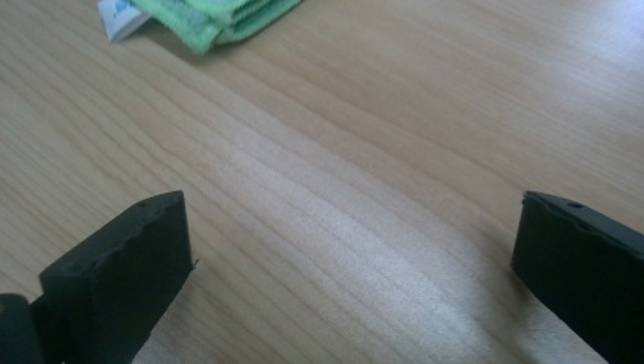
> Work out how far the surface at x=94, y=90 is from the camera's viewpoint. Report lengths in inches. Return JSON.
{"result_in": 5.4}
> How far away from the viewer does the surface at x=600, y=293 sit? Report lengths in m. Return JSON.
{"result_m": 0.062}
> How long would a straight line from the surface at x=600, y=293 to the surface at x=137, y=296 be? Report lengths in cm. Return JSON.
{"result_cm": 8.9}
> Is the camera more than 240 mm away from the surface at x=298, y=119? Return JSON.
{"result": false}
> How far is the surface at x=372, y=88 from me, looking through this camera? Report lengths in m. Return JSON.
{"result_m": 0.130}
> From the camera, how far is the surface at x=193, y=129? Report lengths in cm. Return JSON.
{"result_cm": 12.5}
